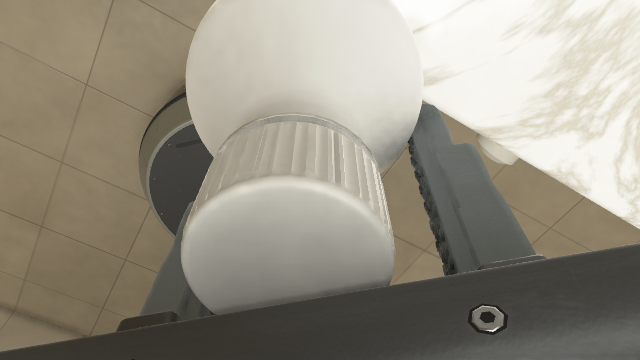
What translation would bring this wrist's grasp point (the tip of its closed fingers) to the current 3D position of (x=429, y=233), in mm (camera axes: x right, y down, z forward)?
(372, 194, 1405)

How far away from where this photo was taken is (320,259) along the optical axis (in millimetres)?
65

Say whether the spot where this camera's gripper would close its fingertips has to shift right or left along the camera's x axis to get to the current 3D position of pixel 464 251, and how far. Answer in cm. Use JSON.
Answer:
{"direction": "right", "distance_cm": 2.3}

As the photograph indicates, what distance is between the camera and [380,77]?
0.10 m

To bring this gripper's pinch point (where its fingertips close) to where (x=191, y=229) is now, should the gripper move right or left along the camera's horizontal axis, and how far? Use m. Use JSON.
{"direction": "left", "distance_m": 0.022}

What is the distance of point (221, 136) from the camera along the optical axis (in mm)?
99

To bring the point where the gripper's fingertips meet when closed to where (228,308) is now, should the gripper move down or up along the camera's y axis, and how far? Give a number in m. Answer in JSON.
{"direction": "down", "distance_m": 0.030}

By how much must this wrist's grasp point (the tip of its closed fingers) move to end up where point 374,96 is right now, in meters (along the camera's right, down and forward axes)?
(0.007, -0.008, -0.055)

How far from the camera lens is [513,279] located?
6.1cm

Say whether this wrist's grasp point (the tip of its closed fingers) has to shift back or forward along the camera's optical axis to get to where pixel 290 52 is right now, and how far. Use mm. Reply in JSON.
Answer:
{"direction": "back", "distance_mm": 59}

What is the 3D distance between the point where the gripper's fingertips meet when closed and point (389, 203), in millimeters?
1361

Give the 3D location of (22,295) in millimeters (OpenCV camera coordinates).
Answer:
(-1158, 450, 1762)

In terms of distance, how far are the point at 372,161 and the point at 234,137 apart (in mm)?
24

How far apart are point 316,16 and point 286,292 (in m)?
0.06

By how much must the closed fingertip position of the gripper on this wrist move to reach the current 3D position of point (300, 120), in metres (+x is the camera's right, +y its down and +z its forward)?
(-0.007, 0.000, -0.077)

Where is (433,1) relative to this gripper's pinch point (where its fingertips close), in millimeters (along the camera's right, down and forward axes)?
(90, -139, 224)

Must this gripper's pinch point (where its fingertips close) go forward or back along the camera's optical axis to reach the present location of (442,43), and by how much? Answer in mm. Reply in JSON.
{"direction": "forward", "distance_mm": 243}

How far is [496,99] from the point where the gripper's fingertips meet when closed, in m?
0.32

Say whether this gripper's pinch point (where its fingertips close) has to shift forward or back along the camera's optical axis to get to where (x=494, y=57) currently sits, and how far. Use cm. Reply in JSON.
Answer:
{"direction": "forward", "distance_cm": 24.9}
